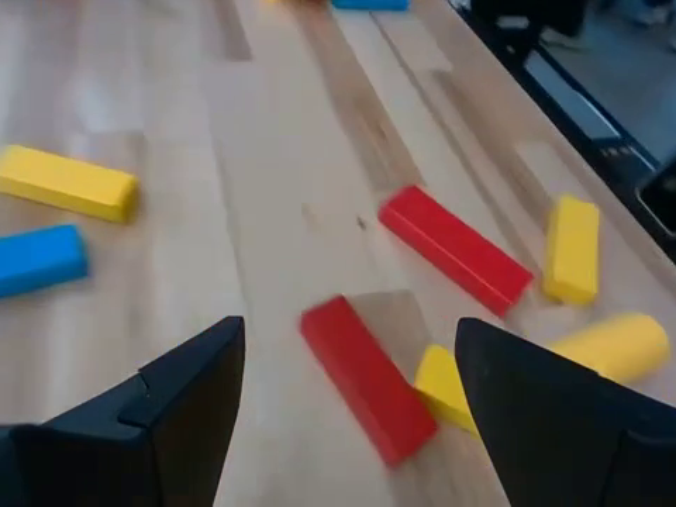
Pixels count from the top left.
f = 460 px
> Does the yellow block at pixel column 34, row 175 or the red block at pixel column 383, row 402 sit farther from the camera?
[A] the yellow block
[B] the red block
[A]
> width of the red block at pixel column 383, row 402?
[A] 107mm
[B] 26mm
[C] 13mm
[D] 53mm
[B]
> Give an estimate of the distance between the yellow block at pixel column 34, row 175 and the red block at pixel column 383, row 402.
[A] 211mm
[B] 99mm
[A]
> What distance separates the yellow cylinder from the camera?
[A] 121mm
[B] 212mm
[B]
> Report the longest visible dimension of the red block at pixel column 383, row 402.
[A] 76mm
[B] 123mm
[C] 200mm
[A]
